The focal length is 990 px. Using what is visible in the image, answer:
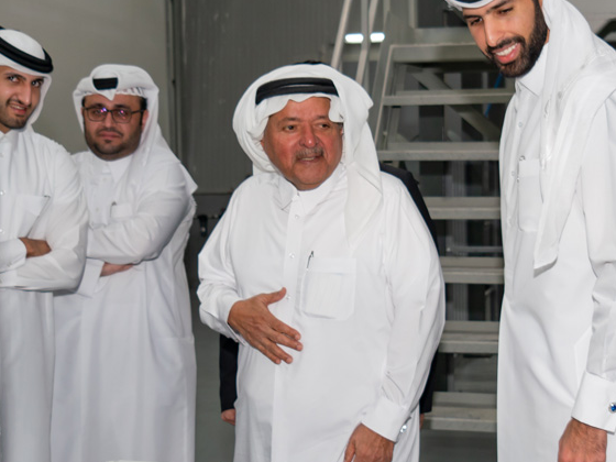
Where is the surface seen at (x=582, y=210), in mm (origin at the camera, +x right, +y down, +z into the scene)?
(568, -43, 2016)

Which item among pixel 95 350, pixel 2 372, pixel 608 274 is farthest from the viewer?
pixel 95 350

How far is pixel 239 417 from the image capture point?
2577mm

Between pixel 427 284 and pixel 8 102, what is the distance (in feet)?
4.80

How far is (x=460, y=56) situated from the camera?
5241 mm

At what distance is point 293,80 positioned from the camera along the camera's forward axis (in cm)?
251

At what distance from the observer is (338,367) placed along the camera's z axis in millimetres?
2435

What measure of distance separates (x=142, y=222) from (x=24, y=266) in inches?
24.3

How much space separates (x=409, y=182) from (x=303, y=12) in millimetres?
9597

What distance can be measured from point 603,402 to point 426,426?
1.90 metres

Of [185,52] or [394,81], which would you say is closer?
[394,81]

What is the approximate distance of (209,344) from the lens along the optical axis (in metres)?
10.0

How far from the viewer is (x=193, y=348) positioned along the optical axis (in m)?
3.68

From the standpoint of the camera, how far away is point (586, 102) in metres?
1.97

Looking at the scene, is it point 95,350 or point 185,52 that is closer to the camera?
point 95,350

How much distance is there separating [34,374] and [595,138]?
188 centimetres

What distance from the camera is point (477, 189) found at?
9495 millimetres

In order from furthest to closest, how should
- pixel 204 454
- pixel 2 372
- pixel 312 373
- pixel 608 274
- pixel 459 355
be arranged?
pixel 459 355 > pixel 204 454 > pixel 2 372 > pixel 312 373 > pixel 608 274

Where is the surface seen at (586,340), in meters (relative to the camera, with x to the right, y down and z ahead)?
(0.58, 0.23, 2.00)

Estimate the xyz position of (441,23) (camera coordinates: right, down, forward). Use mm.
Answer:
(981, -1516, 7256)

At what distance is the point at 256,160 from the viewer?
270 cm

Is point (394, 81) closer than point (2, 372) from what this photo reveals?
No

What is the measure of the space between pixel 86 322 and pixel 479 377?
4.70 m
